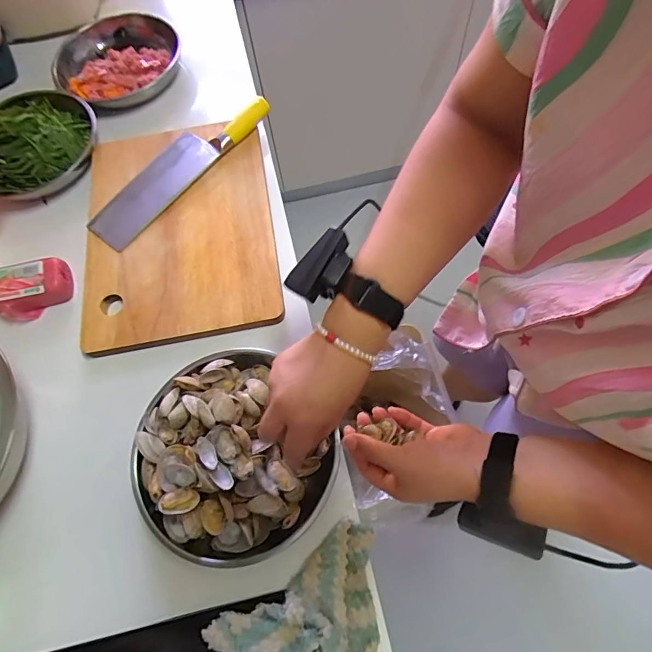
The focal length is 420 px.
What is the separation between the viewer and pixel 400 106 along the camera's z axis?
1.410 m

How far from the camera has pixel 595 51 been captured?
23.1 centimetres

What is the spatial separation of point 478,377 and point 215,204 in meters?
0.550

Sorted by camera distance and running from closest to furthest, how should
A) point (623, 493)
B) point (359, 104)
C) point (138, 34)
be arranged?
point (623, 493)
point (138, 34)
point (359, 104)

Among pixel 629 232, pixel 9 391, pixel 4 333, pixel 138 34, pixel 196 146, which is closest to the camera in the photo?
pixel 629 232

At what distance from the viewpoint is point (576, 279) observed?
0.951ft

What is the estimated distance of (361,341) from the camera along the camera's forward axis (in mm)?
366

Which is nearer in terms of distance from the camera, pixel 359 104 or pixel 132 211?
pixel 132 211

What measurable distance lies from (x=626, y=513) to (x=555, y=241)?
200mm

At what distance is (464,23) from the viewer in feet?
3.918

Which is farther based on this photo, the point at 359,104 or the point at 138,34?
the point at 359,104

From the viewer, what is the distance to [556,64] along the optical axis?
0.247m

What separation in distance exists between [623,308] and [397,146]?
4.797 ft

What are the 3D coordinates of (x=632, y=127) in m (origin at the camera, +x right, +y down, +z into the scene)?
(0.167, -0.108, 0.229)

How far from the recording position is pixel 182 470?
41.4 centimetres

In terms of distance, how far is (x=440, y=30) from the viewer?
120.3cm

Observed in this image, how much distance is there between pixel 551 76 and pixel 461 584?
1.787 m

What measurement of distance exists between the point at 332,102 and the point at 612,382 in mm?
1242

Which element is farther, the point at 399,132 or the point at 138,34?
the point at 399,132

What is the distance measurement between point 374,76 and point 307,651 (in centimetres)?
137.9

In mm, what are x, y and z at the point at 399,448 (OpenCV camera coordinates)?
(67, 111, 382)

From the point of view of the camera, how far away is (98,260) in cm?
56.9

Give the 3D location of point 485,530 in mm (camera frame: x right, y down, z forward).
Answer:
(140, 180, 370)
